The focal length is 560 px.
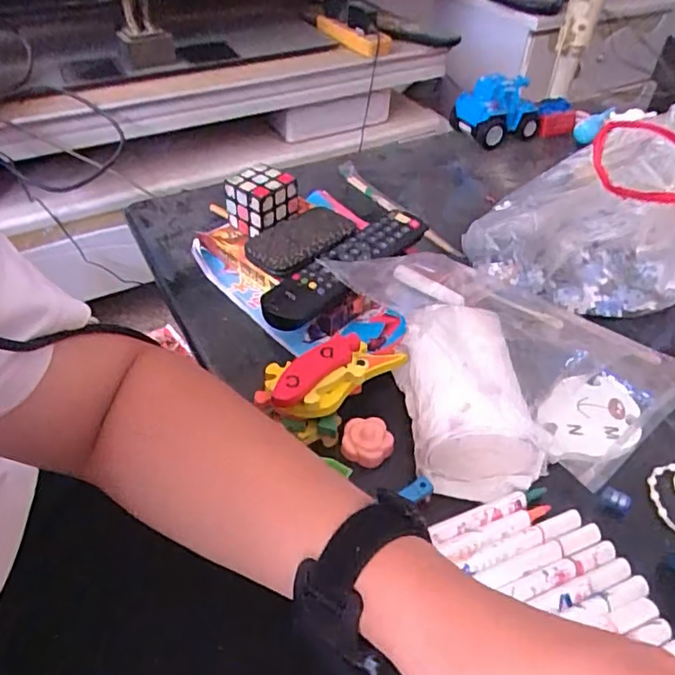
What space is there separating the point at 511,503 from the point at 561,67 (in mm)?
912

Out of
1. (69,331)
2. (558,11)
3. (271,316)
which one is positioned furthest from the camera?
(558,11)

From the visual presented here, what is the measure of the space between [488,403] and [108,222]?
2.293ft

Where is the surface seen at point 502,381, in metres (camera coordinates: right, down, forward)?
(0.113, 0.030, 0.386)

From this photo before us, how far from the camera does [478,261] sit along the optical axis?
0.528 metres

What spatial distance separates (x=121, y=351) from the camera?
0.319m

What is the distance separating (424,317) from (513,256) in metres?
0.139

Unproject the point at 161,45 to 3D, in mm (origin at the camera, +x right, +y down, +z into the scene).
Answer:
(-252, -420, 812)

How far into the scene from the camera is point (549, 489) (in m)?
0.390

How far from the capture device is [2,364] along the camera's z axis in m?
0.243

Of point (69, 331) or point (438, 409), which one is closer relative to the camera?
point (69, 331)

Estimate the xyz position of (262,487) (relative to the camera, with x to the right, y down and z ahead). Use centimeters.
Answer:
(-3.7, 7.4, 28.0)

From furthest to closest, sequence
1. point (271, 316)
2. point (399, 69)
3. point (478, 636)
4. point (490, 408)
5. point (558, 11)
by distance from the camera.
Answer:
1. point (558, 11)
2. point (399, 69)
3. point (271, 316)
4. point (490, 408)
5. point (478, 636)

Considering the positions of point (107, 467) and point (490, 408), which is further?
point (490, 408)

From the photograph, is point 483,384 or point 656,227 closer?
point 483,384

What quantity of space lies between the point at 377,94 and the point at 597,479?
82.3cm

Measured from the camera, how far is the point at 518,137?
78.9 centimetres

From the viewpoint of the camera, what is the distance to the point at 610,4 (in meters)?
1.171

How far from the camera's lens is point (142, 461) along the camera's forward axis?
296 millimetres

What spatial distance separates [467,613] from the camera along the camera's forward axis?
213 millimetres

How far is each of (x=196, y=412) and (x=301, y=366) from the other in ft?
0.353

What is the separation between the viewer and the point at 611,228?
0.529m

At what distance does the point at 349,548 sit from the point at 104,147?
74.2 centimetres
